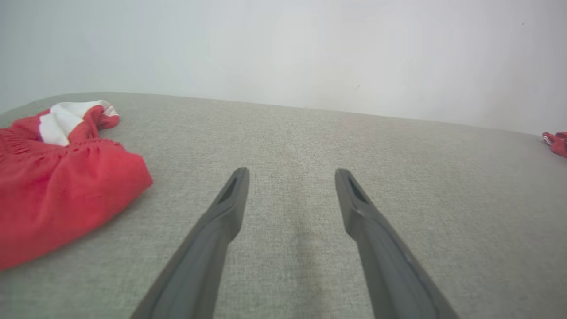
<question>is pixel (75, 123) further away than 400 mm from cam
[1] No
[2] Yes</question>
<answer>[1] No</answer>
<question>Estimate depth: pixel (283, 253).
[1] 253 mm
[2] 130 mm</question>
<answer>[2] 130 mm</answer>
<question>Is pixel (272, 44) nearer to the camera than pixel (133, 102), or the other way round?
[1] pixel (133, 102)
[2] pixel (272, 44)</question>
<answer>[1] pixel (133, 102)</answer>
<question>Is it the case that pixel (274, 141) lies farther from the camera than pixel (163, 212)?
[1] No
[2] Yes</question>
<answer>[2] Yes</answer>
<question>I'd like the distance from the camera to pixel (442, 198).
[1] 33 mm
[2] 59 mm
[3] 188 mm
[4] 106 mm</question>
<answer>[3] 188 mm</answer>
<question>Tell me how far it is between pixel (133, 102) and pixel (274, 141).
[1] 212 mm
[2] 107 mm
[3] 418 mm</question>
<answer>[1] 212 mm</answer>
